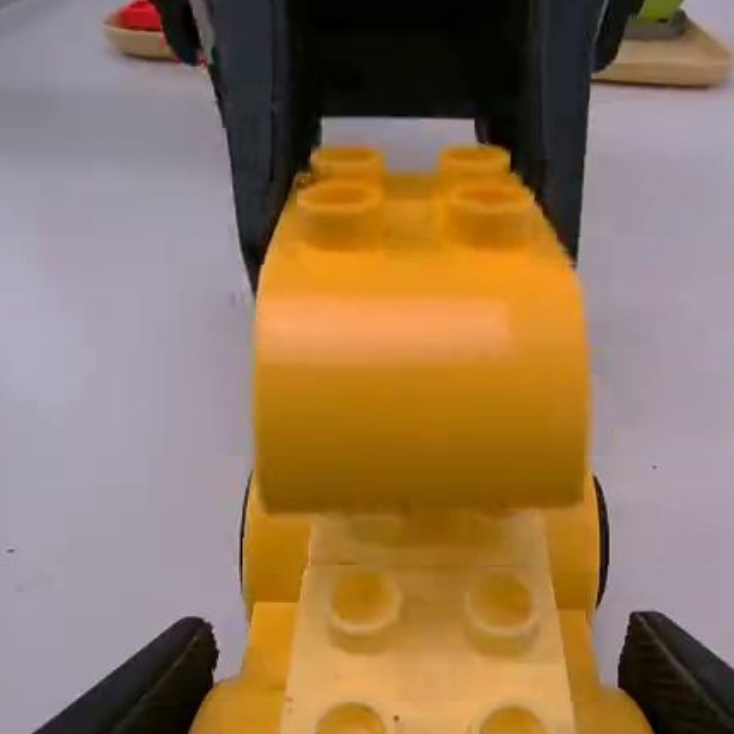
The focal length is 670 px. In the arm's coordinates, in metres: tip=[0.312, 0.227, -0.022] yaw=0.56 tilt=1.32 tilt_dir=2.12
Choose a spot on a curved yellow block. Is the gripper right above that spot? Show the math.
Curved yellow block: at (420, 386)
Going straight down, the gripper lands at: (426, 654)
Offset right in the picture ≈ -0.003 m
Offset up in the picture ≈ -0.003 m
Picture right, in the arm's axes = (cos(yaw), sin(yaw)) = (cos(0.56), sin(0.56)) = (0.847, 0.531)
Picture up, in the arm's axes = (-sin(yaw), cos(yaw)) = (-0.531, 0.847)
Move = offset right * picture right + offset up * picture up = -0.003 * (0.847, 0.531) + (-0.003) * (-0.531, 0.847) = (-0.001, -0.004) m
Target = tip + move = (0.312, 0.227) + (-0.001, -0.004) = (0.311, 0.223) m
Length of the move = sqrt((-0.001)^2 + (-0.004)^2) = 0.004 m
Lined up (within 0.02 m)? 0.004 < 0.02, so yes
